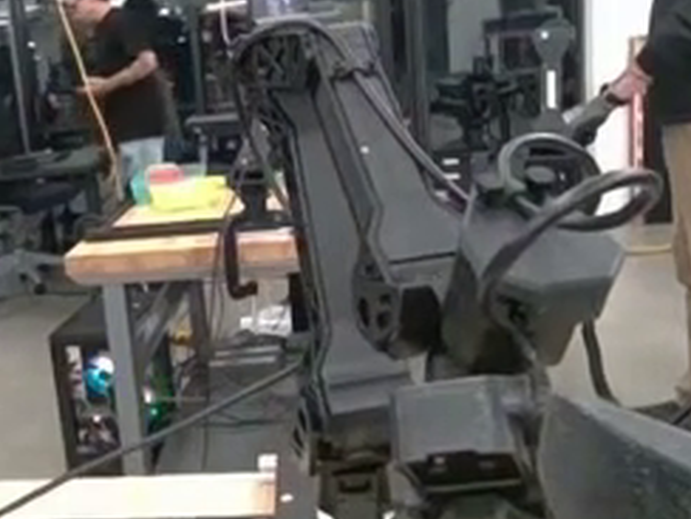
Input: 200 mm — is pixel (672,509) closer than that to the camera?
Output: yes
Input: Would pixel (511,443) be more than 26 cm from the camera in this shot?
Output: yes
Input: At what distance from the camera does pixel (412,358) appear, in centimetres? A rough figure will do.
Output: about 50 cm
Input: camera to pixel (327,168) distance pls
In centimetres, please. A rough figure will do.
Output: about 58 cm
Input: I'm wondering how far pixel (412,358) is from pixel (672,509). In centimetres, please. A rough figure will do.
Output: about 41 cm
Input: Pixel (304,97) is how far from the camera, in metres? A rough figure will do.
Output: about 0.60 m
